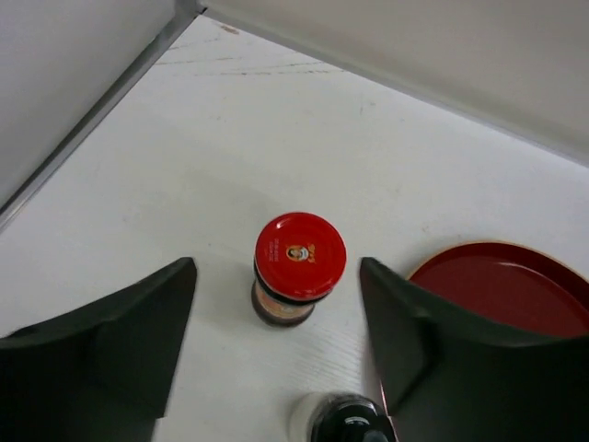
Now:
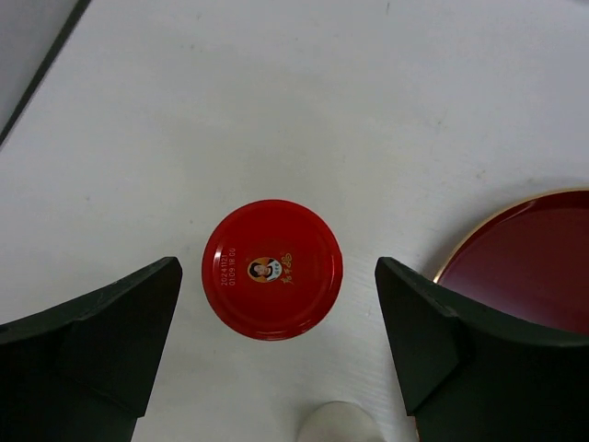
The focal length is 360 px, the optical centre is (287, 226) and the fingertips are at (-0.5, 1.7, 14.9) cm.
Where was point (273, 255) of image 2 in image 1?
[303, 244]
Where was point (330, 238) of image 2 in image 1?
[339, 238]
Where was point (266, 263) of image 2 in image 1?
[298, 249]
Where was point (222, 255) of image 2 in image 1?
[270, 242]
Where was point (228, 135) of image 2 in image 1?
[244, 184]
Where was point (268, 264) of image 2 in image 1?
[299, 250]
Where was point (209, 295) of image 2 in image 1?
[260, 266]
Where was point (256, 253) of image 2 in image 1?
[292, 242]
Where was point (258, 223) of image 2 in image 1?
[293, 224]
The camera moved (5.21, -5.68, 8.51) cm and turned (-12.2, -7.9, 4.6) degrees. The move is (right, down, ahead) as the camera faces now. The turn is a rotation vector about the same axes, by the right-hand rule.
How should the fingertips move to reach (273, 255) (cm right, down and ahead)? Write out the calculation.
Match in image 1: (303, 244)
Lens distortion: small
Corrected for the turn = (303, 244) rotated by (12.2, 7.9, -4.6) degrees = (352, 163)
Shift in y = 163 - 255 = -92 px
Pixels from centre = 163 - 226 = -63 px
Depth = (focal length × move down - pixels from centre × move ahead) / shift = (360 × (-5.68) - (-63) × 8.51) / (-92) = (-2044.8 - (-536.13)) / (-92) = -1508.67 / (-92) = 16.4 cm
Right of the camera = (x - centre x) × depth / focal length = (273 - 287) × 16.4 / 360 = -0.6 cm
Down from the camera = (y - centre y) × depth / focal length = (255 - 226) × 16.4 / 360 = 1.3 cm
From the fingertips = (right, down, depth) - fingertips = (-0.6, 1.3, 16.4) - (-0.5, 1.7, 14.9) = (-0.1, -0.4, 1.5) cm
Between the fingers? maybe
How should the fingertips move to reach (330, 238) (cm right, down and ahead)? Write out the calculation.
Match in image 1: (339, 238)
Lens distortion: small
Corrected for the turn = (339, 238) rotated by (12.2, 7.9, -4.6) degrees = (390, 153)
Shift in y = 153 - 238 = -85 px
Pixels from centre = 153 - 226 = -73 px
Depth = (focal length × move down - pixels from centre × move ahead) / shift = (360 × (-5.68) - (-73) × 8.51) / (-85) = (-2044.8 - (-621.23)) / (-85) = -1423.57 / (-85) = 16.7 cm
Right of the camera = (x - centre x) × depth / focal length = (330 - 287) × 16.7 / 360 = 2.0 cm
Down from the camera = (y - centre y) × depth / focal length = (238 - 226) × 16.7 / 360 = 0.6 cm
From the fingertips = (right, down, depth) - fingertips = (2.0, 0.6, 16.7) - (-0.5, 1.7, 14.9) = (2.5, -1.1, 1.8) cm
Between the fingers? no
